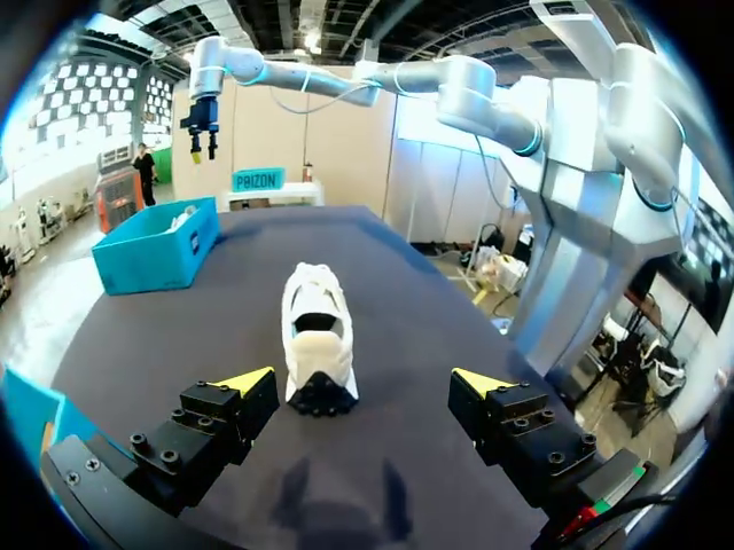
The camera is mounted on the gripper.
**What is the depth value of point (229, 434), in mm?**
60 millimetres

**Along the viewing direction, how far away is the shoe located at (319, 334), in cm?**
23.1 centimetres

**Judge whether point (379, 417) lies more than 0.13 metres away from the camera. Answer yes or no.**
yes

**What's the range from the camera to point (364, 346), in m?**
0.385 metres

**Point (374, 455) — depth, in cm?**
22.7 centimetres

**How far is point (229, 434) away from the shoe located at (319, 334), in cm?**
17.1 centimetres

